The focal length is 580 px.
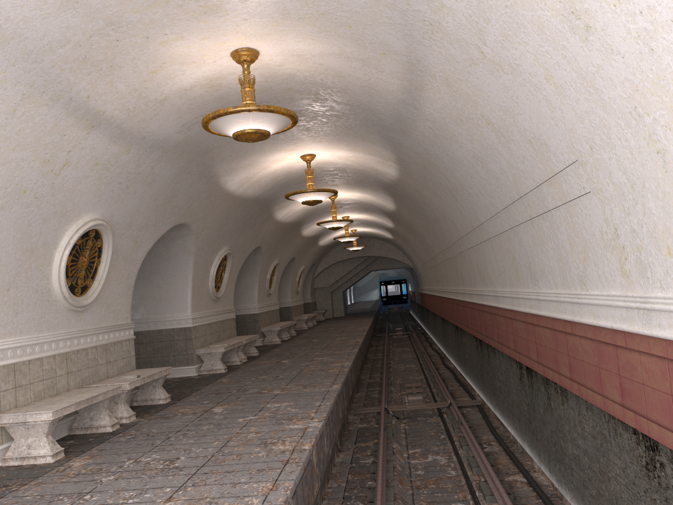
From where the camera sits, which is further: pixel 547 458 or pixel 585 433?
pixel 547 458

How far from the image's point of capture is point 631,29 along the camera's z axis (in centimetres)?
276

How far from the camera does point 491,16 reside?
381 cm

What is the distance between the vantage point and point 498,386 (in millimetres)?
9922

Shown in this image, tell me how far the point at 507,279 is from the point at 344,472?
11.1 ft

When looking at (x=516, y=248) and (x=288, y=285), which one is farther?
(x=288, y=285)

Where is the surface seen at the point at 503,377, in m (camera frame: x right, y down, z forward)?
(2.69, 2.01, 9.40)

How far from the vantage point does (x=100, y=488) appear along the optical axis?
472 cm

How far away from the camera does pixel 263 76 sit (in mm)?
6877

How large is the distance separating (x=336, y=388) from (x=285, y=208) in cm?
762

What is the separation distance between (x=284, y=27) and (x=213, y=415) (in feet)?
15.4

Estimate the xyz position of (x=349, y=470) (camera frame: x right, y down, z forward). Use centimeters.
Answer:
(18, 297, 794)

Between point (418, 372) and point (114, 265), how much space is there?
10780 millimetres

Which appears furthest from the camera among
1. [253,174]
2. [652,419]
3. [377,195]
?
[377,195]

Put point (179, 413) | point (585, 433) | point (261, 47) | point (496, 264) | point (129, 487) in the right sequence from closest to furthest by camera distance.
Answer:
1. point (129, 487)
2. point (585, 433)
3. point (261, 47)
4. point (179, 413)
5. point (496, 264)

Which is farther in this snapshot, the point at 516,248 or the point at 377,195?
the point at 377,195

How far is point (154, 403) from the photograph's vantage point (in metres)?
8.59

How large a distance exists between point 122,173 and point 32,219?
4.77 ft

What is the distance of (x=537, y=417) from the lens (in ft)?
24.0

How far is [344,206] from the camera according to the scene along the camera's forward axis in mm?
18004

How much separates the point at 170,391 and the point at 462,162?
6094 mm

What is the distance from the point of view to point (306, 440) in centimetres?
569

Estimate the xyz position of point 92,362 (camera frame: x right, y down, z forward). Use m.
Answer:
(-3.23, 1.46, 7.74)
